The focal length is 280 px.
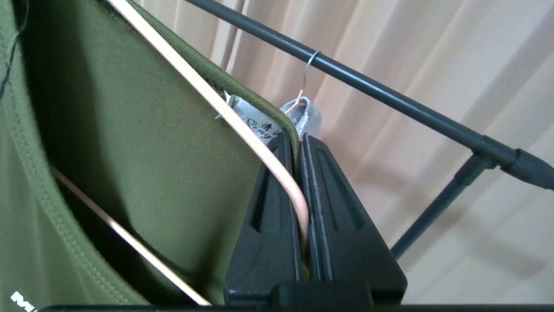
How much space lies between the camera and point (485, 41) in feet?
1.383

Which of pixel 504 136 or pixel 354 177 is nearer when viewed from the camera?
pixel 504 136

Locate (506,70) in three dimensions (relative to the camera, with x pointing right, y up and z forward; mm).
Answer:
(361, 130, 427)

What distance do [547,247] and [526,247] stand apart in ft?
0.100

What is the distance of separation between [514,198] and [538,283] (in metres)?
0.228

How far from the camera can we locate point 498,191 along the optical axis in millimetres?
522

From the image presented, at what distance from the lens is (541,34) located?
39.4cm

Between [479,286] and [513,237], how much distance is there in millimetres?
166

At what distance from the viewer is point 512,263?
1.910 ft

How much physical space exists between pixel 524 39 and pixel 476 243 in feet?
1.352

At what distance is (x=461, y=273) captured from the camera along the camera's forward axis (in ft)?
2.116

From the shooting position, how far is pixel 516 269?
0.585m

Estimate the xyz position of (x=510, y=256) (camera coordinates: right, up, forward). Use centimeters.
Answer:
(49.5, -21.3, 57.6)

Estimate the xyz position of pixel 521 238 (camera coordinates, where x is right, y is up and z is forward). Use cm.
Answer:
(49.3, -16.7, 54.8)

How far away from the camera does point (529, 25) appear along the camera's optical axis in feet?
1.294

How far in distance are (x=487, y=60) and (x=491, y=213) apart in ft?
1.000

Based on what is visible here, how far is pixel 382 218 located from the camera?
2.197 ft

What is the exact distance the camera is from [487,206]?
0.544 meters

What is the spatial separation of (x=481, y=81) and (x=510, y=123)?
8.8 cm
